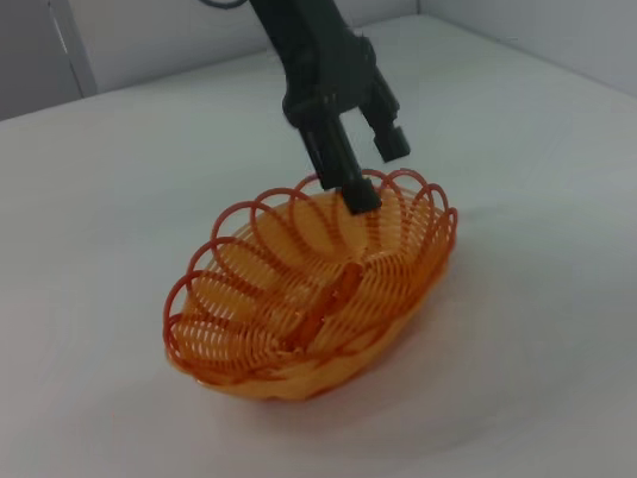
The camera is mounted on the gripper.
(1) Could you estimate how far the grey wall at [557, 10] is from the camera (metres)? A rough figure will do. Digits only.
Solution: 0.65
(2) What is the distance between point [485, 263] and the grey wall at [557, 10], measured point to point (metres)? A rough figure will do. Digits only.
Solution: 0.34
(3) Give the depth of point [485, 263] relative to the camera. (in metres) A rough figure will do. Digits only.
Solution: 0.43
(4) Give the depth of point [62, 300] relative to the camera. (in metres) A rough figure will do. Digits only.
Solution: 0.47
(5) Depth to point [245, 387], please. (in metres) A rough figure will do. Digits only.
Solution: 0.33
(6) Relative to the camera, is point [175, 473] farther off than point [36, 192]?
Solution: No
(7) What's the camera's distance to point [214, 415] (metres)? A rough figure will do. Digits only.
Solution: 0.35
